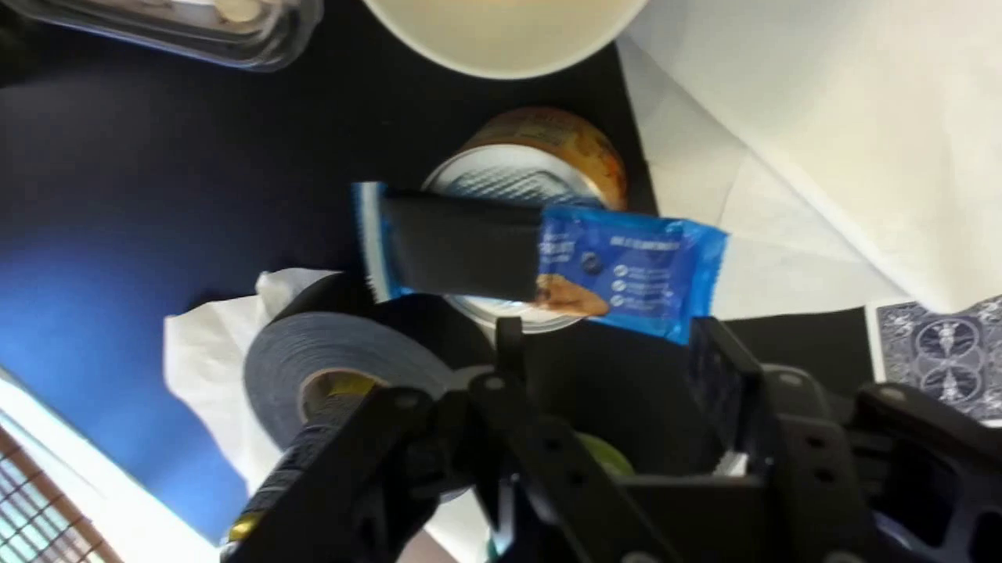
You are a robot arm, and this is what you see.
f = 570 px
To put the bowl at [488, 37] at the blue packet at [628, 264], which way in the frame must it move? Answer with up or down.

down

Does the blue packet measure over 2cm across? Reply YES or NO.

YES

